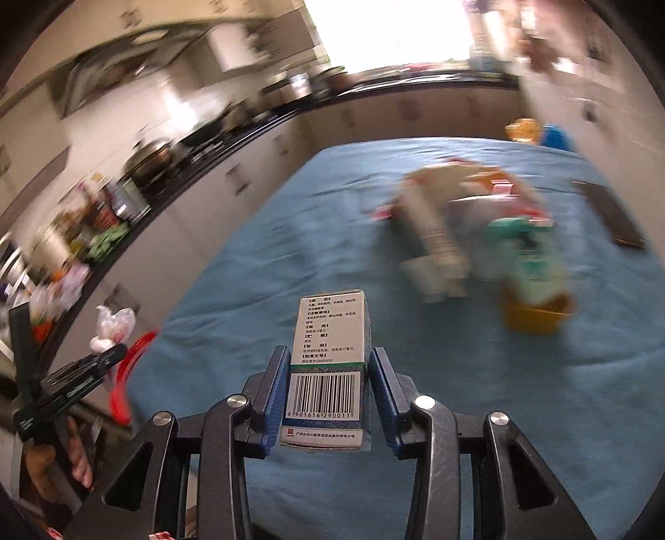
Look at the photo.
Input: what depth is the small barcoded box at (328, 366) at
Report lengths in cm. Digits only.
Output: 10.2
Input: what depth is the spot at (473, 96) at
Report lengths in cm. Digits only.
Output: 92.8
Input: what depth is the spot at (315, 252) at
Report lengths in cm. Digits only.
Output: 31.9
